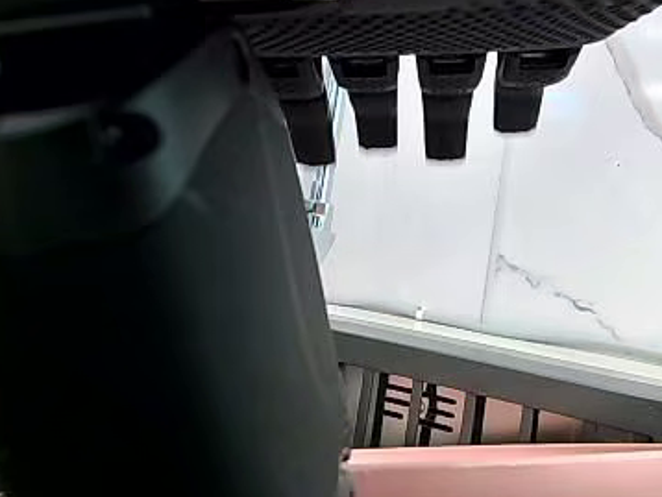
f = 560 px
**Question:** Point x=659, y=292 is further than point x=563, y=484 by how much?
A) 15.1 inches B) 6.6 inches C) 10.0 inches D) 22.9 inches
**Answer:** C

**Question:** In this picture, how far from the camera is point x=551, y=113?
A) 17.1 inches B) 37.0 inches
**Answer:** A

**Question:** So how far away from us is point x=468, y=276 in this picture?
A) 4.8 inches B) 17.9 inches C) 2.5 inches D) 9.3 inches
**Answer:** B

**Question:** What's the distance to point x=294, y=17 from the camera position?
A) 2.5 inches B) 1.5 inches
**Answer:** A

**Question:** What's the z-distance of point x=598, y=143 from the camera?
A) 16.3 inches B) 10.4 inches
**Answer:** A

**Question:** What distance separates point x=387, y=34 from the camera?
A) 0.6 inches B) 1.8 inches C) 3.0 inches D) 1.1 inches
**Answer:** C

